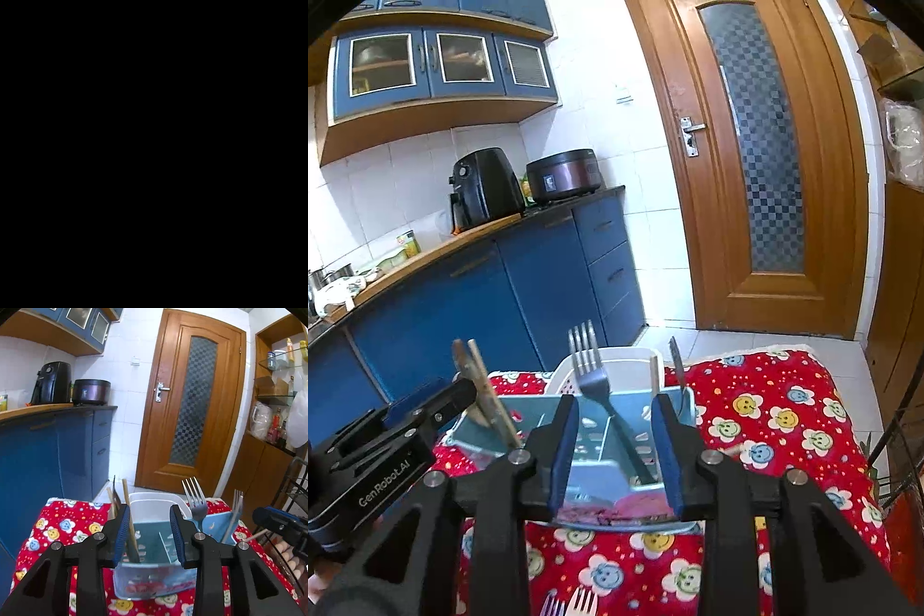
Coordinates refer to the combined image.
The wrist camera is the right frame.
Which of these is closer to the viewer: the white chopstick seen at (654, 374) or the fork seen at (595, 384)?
The white chopstick

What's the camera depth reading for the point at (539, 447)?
8.0 cm

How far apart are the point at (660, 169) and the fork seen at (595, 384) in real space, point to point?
122.3 cm

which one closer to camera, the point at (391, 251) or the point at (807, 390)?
The point at (807, 390)

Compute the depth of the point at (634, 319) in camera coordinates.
152.3 cm

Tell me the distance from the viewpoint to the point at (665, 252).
139.9 cm

